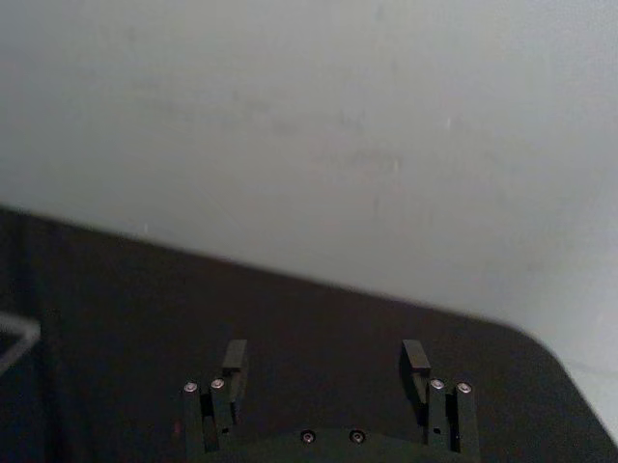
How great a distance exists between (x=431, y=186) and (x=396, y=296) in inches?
5.53

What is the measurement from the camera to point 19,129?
411 mm

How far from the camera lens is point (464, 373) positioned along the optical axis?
1.179 feet

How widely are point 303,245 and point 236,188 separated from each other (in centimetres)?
9.9

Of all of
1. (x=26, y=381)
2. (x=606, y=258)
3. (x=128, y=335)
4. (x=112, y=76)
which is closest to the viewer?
(x=26, y=381)

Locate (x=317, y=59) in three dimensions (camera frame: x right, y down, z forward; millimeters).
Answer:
(10, -160, 351)

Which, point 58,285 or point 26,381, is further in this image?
point 58,285

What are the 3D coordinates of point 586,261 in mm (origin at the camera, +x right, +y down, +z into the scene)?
(305, 33, 411)

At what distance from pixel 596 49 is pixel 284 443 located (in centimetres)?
39.9

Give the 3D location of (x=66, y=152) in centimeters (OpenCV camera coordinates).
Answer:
(-26.6, -8.7, 41.7)

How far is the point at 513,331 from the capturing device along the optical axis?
43.1 centimetres

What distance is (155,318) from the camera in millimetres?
339

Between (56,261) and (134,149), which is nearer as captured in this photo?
(56,261)

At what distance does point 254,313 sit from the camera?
0.372 metres

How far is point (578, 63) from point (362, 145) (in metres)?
0.198

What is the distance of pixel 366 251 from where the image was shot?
0.432 metres

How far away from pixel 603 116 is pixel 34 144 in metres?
0.577

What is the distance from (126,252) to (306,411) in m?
0.260

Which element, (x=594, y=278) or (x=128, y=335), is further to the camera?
(x=594, y=278)

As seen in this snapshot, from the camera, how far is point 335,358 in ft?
1.126

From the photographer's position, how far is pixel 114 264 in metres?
0.393

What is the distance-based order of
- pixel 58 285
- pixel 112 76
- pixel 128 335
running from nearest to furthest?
1. pixel 128 335
2. pixel 58 285
3. pixel 112 76

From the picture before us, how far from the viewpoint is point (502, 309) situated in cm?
44.8
